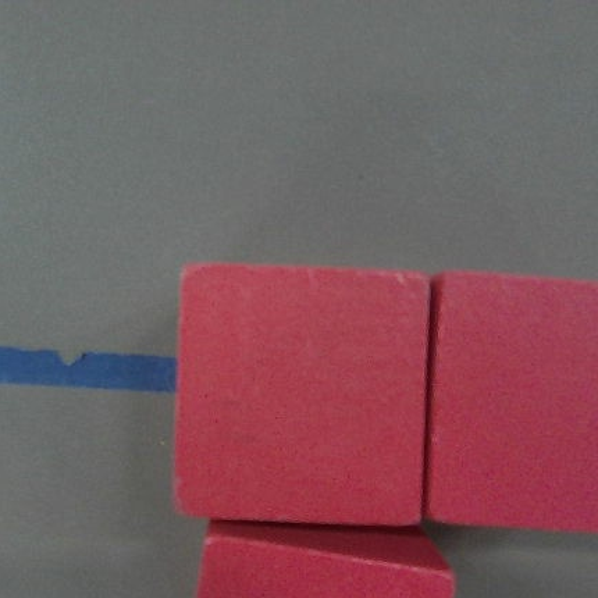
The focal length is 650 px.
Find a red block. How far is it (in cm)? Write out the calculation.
Position in the image: (556, 417)
Edges: (549, 529), (561, 280)
Size in the image = sqrt((561 - 549)^2 + (529 - 280)^2) = 249 px
Physical size ≈ 4.9 cm
Distance = focal length * physical size / size in the image = 650 * 4.9 / 249 = 12.8 cm
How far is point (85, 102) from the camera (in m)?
0.177
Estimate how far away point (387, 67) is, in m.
0.178
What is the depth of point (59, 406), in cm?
17.6
